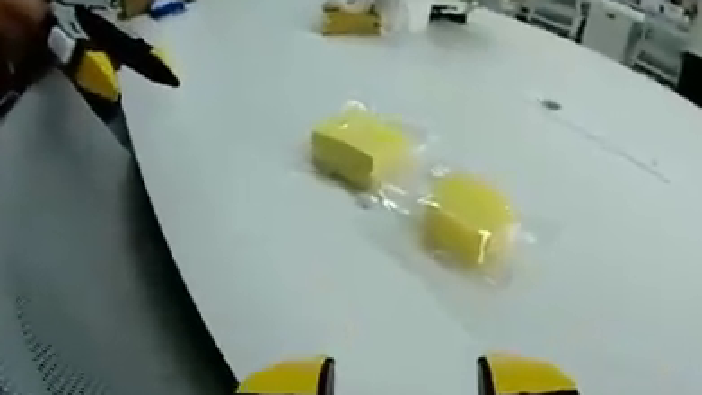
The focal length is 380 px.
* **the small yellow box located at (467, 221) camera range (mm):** 309
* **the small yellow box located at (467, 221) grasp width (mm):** 75
